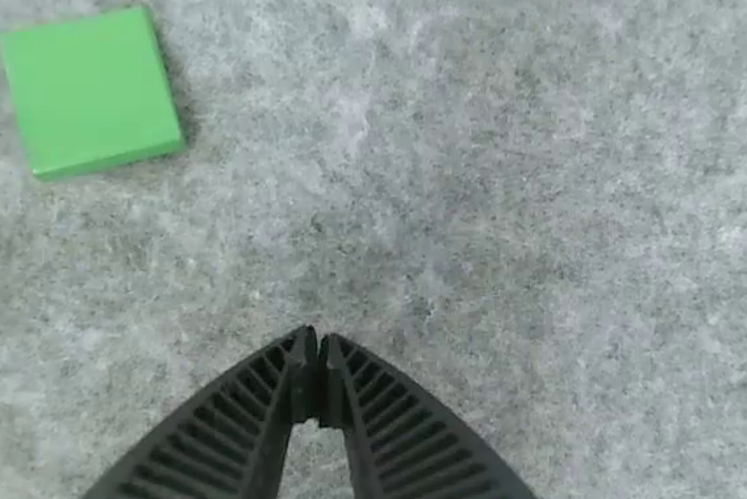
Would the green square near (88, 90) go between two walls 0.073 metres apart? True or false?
True.
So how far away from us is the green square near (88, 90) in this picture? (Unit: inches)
5.6
